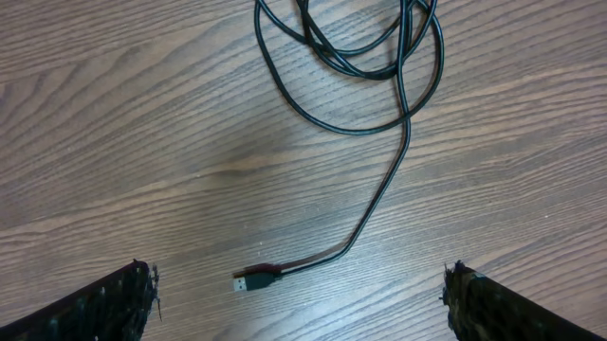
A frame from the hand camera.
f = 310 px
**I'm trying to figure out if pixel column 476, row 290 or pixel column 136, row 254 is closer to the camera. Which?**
Pixel column 476, row 290

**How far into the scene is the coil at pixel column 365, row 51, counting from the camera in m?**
Around 0.271 m

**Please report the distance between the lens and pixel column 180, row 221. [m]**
Around 0.294 m

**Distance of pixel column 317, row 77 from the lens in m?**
Around 0.275 m

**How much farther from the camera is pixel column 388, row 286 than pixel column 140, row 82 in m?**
Around 0.048 m

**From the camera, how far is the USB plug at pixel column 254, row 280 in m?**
Around 0.300 m

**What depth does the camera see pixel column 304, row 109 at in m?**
Around 0.280 m

